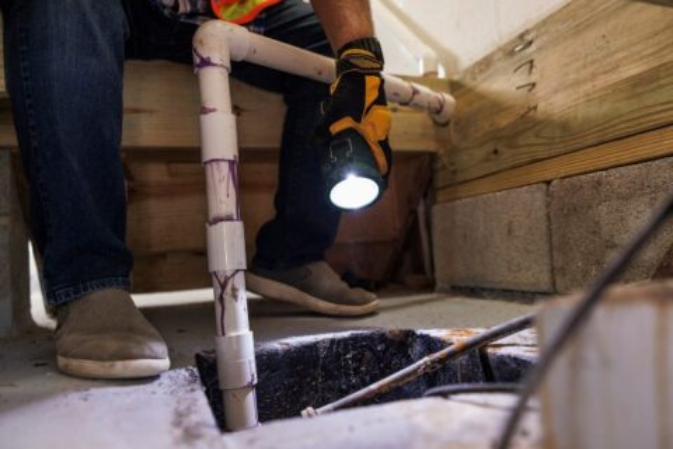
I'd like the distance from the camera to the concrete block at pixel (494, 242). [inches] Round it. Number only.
68
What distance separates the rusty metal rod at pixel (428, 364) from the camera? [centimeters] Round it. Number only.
107
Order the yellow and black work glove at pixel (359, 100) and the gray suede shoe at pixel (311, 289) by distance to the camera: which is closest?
yellow and black work glove
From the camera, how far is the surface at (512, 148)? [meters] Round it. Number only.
1.66
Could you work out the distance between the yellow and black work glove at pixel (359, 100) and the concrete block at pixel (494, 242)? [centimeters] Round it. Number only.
64
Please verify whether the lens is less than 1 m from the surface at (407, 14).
no
